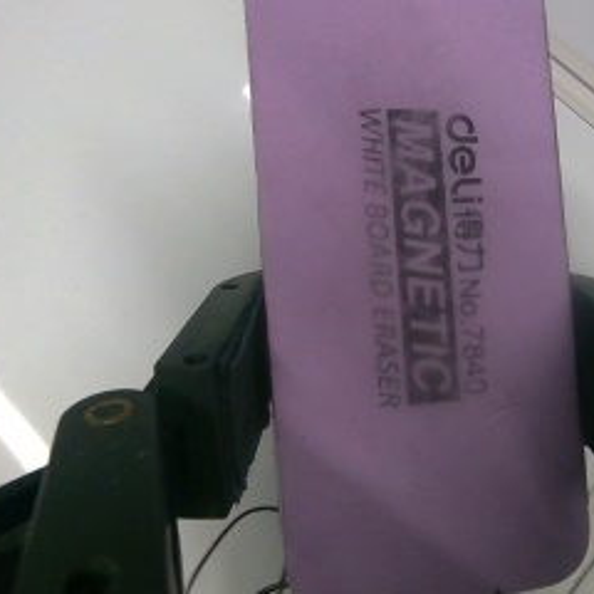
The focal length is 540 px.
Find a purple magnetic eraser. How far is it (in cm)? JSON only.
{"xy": [417, 256], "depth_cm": 7.6}
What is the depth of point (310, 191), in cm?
7.4
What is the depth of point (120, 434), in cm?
6.3
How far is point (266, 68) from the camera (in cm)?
7.4
